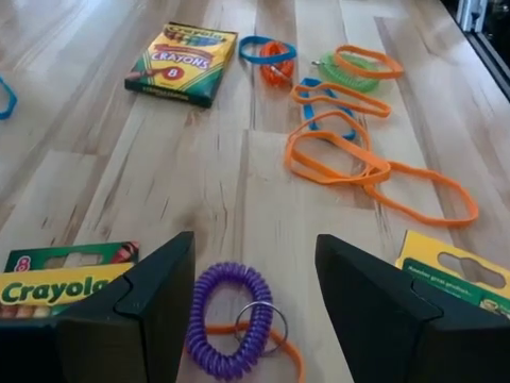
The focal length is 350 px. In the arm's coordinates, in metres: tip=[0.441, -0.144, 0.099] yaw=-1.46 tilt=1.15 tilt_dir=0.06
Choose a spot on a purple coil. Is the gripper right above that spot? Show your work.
Purple coil: pixel (225, 318)
Spot straight below the gripper: (230, 345)
Offset right in the picture ≈ -0.002 m
Offset up in the picture ≈ 0.013 m
Picture right, in the arm's axes = (cos(yaw), sin(yaw)) = (cos(-1.46), sin(-1.46)) = (0.111, -0.994)
Picture up, in the arm's axes = (-sin(yaw), cos(yaw)) = (0.994, 0.111)
Move = offset right · picture right + offset up · picture up = -0.002 · (0.111, -0.994) + 0.013 · (0.994, 0.111) = (0.013, 0.003) m
New position = tip + move = (0.441, -0.144) + (0.013, 0.003) = (0.454, -0.141) m
Length of the move = √(0.013² + 0.003²) = 0.013 m
Lined up (within 0.02 m)? 0.013 < 0.02, so yes
